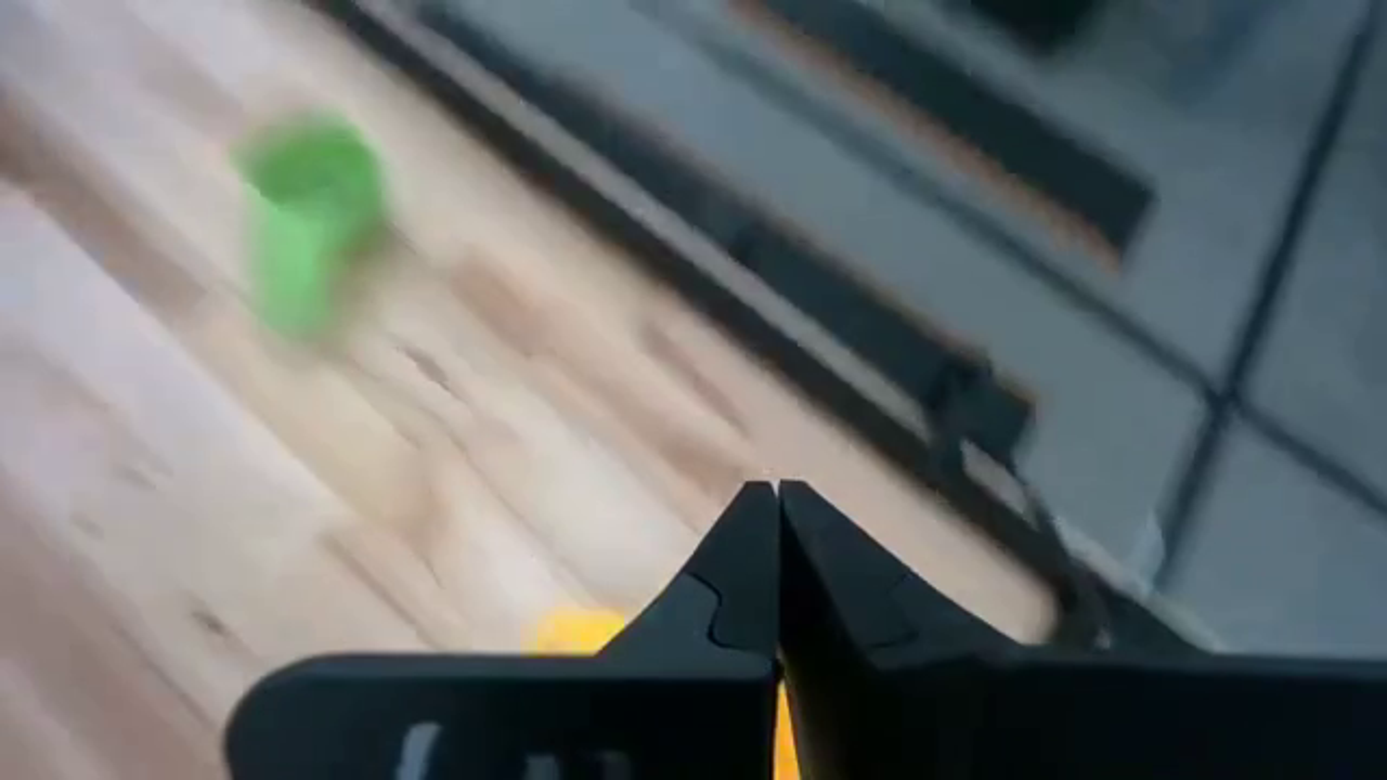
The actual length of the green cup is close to 0.126 meters.
